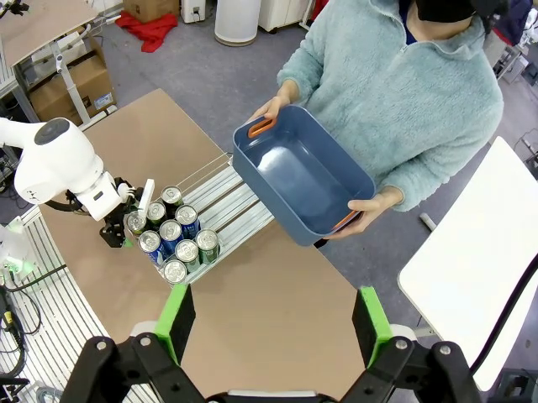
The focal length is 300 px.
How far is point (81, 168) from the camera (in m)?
0.444
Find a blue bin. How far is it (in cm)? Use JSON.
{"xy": [290, 161], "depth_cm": 71.7}
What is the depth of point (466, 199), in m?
1.035
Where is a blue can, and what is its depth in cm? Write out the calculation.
Location: (171, 232)
Edge pixels: (162, 241), (181, 231)
Apparent size = √((181 − 162)² + (241 − 231)²) = 21 px
True size ≈ 4.9 cm
Depth = focal length × true size / apparent size = 300 × 4.9 / 21 = 70.0 cm
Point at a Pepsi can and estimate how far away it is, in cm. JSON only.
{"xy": [150, 243], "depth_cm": 64.4}
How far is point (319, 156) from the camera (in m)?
0.716
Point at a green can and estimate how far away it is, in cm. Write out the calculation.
Location: (208, 243)
Edge pixels: (198, 248), (218, 243)
Apparent size = √((218 − 198)² + (248 − 243)²) = 21 px
True size ≈ 4.8 cm
Depth = focal length × true size / apparent size = 300 × 4.8 / 21 = 68.6 cm
